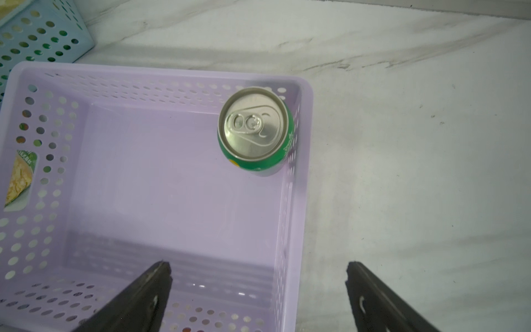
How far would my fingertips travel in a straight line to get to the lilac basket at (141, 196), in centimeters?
About 23.9 centimeters.
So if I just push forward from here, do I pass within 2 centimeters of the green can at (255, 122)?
No.
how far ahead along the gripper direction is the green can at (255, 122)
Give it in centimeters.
About 7.9 centimeters.
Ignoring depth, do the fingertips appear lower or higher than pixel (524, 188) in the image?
Lower.
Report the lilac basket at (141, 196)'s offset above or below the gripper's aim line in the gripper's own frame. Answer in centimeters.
Down: 6.7 centimeters.
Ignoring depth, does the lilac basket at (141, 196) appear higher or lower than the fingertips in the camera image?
Higher.
